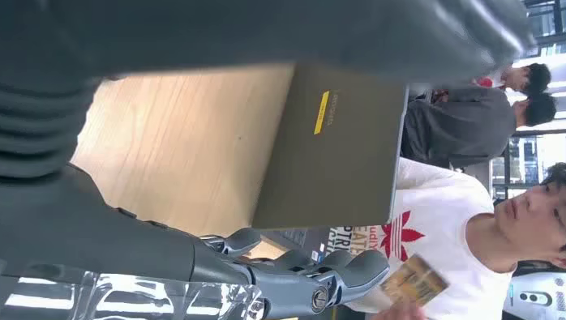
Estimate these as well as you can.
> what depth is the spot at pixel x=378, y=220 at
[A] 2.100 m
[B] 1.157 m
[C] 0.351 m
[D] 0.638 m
C
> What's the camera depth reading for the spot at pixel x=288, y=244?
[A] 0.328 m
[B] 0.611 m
B
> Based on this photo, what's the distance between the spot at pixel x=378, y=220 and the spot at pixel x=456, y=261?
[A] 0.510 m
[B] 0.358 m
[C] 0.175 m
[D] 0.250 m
A
